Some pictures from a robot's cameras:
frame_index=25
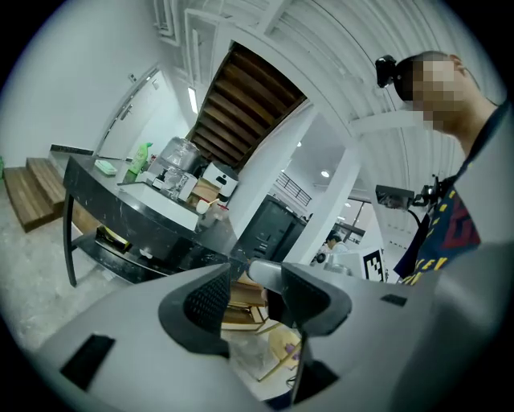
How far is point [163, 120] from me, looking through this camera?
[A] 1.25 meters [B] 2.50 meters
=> [B] 2.50 meters
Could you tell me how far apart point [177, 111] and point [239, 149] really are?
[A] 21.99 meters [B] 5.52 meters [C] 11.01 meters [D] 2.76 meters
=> [D] 2.76 meters
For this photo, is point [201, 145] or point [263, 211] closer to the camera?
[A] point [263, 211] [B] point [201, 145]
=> [A] point [263, 211]
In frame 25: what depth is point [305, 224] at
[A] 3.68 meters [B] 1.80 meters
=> [B] 1.80 meters
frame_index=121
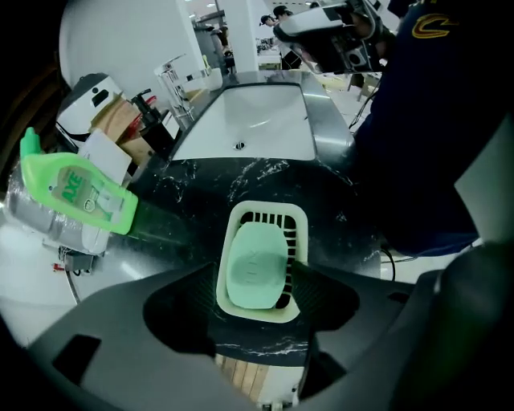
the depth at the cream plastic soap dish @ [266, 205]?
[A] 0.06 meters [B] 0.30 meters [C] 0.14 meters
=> [C] 0.14 meters
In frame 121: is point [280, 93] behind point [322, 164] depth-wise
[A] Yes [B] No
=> [A] Yes
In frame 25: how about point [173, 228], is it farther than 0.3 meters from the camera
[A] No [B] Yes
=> [B] Yes
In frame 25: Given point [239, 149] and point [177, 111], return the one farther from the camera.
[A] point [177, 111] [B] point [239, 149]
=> [A] point [177, 111]
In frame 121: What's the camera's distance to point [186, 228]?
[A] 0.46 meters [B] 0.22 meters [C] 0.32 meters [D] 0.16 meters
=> [D] 0.16 meters
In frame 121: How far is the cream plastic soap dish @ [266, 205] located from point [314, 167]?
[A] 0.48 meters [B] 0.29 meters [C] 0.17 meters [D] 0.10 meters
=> [D] 0.10 meters
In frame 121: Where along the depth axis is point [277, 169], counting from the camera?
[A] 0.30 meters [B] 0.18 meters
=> [B] 0.18 meters
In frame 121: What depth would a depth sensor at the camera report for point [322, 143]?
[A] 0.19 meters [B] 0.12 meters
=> [A] 0.19 meters
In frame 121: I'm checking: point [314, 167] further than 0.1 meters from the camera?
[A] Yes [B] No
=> [A] Yes
